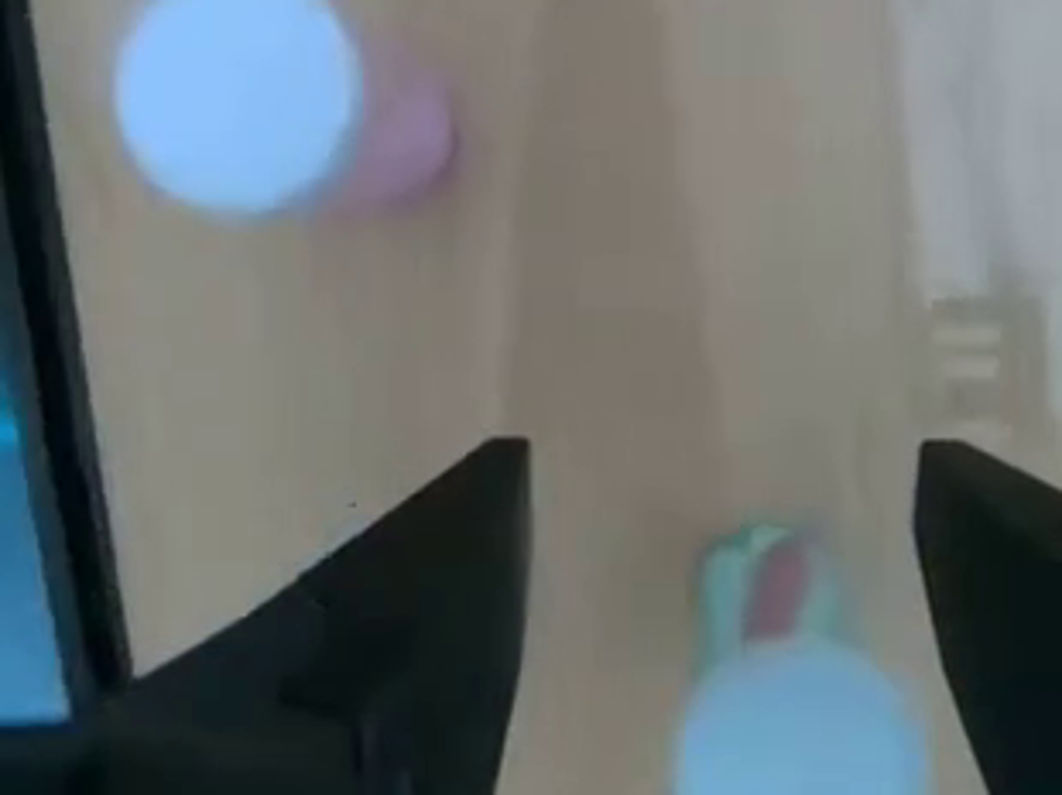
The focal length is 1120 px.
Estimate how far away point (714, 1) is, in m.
0.17
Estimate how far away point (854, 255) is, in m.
0.17
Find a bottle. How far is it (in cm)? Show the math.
Pixel: (799, 735)
Edges: (683, 712), (909, 712)
Span in pixels = 909 - 683 = 226 px
Physical span: about 2.4 cm
Distance from the camera = focal length * physical span / span in pixels = 1120 * 2.4 / 226 = 11.9 cm
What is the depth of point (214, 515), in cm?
18.5
